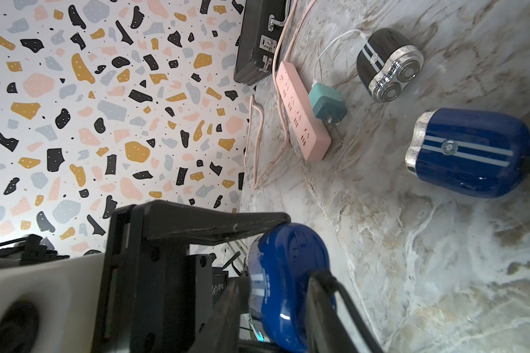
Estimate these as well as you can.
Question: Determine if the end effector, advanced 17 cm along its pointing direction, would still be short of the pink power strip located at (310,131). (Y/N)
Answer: Y.

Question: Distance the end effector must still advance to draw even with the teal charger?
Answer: Around 24.2 cm.

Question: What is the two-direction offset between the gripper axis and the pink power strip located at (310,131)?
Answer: Right 5.1 cm; down 3.0 cm.

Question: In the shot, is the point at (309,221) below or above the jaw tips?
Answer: Above.

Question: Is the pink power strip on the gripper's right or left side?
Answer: Right.

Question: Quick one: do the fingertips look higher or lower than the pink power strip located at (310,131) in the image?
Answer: Lower.

